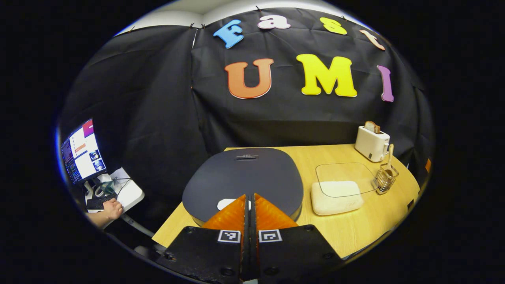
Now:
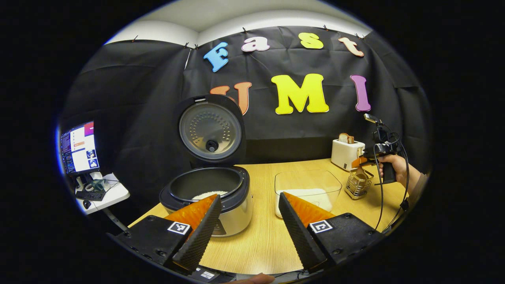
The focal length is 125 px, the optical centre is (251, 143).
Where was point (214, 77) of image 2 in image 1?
[228, 54]
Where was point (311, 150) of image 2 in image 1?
[336, 135]
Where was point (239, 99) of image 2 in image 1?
[260, 77]
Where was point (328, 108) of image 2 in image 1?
[356, 93]
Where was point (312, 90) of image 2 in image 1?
[341, 73]
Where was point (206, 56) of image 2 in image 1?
[216, 33]
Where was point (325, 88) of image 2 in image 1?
[353, 73]
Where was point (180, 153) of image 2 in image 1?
[194, 137]
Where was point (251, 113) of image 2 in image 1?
[274, 92]
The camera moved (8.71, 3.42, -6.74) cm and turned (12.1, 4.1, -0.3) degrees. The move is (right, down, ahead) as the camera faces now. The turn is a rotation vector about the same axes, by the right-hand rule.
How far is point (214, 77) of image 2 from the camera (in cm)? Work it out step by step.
Match in image 1: (228, 54)
Lens distortion: too large to triangulate
Depth ≈ 82.0 cm
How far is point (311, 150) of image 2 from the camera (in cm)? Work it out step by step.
Match in image 1: (336, 135)
Lens distortion: too large to triangulate
Depth ≈ 73.5 cm
